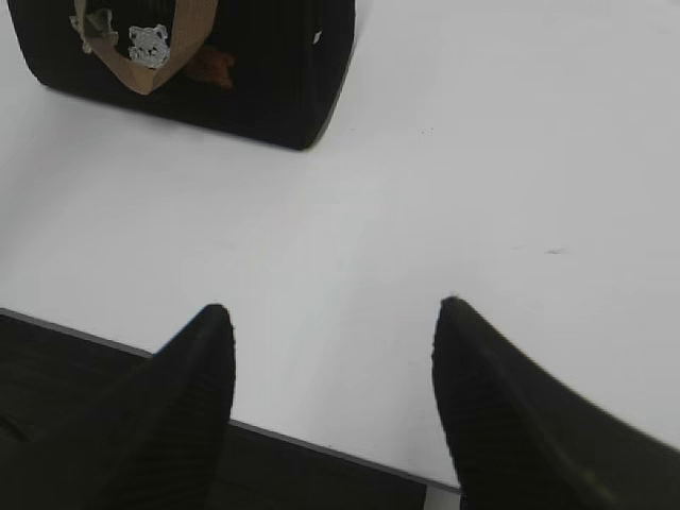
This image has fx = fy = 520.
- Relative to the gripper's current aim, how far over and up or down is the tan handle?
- Left: 9.0 cm, then up: 6.2 cm.
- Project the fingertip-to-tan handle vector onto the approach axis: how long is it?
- 28.5 cm.
